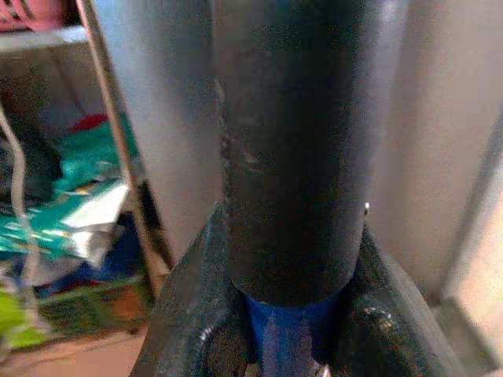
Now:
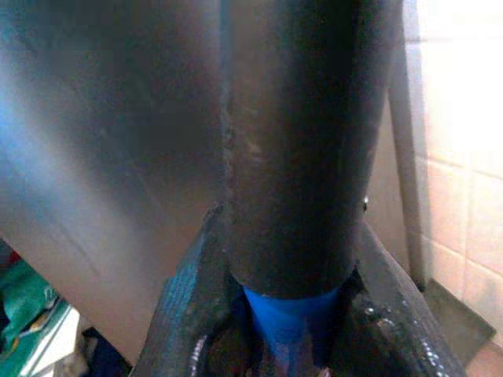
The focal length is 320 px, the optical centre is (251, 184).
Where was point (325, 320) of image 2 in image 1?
on the gripper
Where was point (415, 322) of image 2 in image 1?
on the gripper
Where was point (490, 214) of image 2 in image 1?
out of view
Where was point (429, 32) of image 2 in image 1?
out of view
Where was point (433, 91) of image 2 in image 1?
out of view
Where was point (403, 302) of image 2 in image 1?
on the gripper
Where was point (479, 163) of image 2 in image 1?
out of view
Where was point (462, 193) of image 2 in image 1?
out of view
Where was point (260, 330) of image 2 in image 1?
on the gripper
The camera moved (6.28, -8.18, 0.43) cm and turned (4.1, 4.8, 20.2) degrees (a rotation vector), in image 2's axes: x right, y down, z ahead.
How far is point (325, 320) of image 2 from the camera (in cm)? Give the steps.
Same point in image 1: it moves with the camera, so can't triangulate
Depth ≈ 6.3 cm
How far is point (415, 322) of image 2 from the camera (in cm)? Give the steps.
Same point in image 1: it moves with the camera, so can't triangulate
Depth ≈ 5.7 cm
